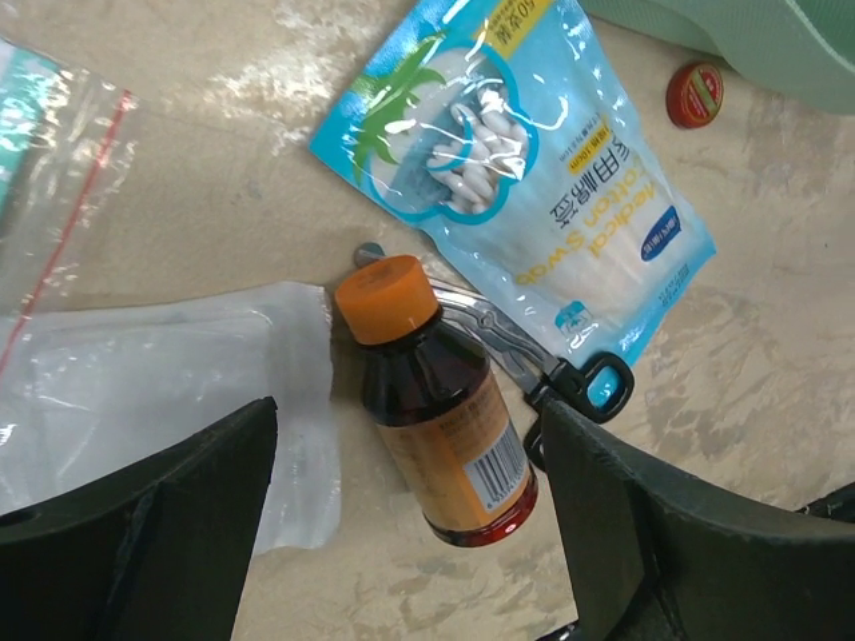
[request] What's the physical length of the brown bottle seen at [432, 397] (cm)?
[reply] Approximately 10.2 cm
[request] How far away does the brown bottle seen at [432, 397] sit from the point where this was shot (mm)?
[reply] Approximately 159 mm
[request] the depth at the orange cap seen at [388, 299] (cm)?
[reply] Approximately 15.2 cm
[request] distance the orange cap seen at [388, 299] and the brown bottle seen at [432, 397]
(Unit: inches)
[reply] Approximately 1.3 in
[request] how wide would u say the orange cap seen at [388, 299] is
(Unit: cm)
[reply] Approximately 2.7 cm
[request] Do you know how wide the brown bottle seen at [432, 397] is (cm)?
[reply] Approximately 4.0 cm
